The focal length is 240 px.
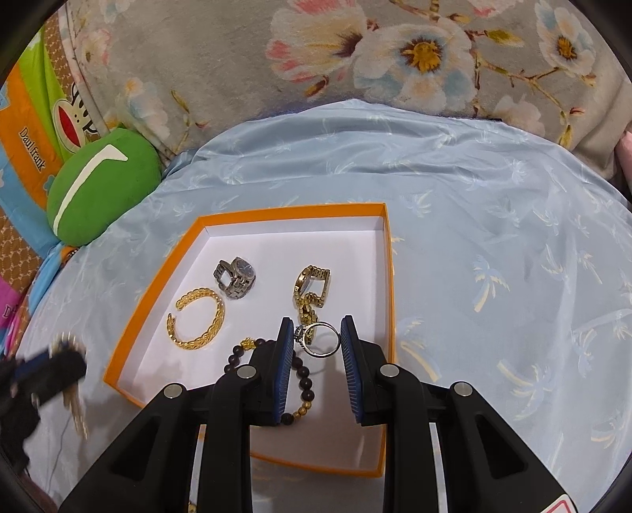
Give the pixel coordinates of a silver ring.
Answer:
(319, 339)

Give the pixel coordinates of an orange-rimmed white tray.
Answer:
(385, 252)

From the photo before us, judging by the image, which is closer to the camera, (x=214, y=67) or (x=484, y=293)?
(x=484, y=293)

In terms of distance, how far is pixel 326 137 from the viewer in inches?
13.27

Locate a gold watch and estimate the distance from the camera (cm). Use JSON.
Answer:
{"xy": [310, 287], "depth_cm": 19.2}

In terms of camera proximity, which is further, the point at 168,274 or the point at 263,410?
the point at 168,274

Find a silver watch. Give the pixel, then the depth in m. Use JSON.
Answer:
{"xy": [235, 277], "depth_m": 0.198}

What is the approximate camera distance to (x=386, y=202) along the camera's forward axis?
25.9 centimetres

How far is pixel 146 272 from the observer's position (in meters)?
0.256

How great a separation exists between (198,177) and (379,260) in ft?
1.210

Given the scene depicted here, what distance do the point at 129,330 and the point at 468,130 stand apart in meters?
0.495

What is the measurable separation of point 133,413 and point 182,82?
21.49 inches

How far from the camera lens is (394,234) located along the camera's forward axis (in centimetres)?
22.3

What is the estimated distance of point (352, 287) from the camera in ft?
0.625

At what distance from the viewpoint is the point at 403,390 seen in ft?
0.218

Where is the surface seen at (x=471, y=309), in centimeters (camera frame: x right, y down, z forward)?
(11.6, 3.3, 15.5)

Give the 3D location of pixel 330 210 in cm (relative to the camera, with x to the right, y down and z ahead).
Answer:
(1.2, -5.1, 22.5)

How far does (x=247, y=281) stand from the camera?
0.202 meters

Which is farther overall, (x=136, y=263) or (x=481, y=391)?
(x=136, y=263)

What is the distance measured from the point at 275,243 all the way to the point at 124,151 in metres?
0.520

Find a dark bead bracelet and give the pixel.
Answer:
(304, 381)

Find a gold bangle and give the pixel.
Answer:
(197, 317)

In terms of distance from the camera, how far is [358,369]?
0.081 metres
